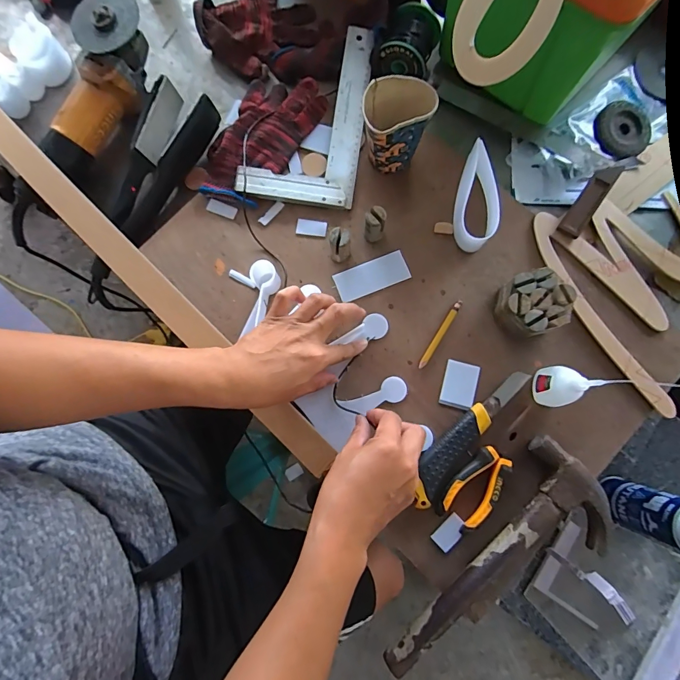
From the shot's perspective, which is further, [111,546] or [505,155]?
[505,155]

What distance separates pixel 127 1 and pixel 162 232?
0.273m

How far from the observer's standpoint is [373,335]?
1.574ft

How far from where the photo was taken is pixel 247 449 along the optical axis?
88.2 cm

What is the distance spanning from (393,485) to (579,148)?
48.9 cm

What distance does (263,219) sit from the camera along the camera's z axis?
0.510 meters

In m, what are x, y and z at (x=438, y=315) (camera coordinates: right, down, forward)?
(0.123, -0.031, 0.486)

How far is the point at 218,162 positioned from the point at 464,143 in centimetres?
33.1

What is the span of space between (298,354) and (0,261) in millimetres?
1442

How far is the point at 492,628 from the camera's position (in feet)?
3.615

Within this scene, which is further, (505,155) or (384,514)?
(505,155)

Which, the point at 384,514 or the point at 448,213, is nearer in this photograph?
the point at 384,514

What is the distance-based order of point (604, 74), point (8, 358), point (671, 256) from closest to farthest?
point (8, 358) → point (671, 256) → point (604, 74)

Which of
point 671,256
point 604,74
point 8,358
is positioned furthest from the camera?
point 604,74

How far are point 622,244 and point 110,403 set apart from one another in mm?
615

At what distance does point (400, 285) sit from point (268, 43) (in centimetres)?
41.0

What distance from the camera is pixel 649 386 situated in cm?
45.5

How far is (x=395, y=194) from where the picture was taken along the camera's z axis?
1.680 ft

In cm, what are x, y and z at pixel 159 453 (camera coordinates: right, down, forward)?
(-20.9, 13.2, 45.3)

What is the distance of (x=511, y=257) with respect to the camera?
1.626 feet

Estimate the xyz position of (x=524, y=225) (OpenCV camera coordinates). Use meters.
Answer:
(0.237, -0.147, 0.501)

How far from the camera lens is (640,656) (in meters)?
0.398

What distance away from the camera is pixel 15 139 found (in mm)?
502
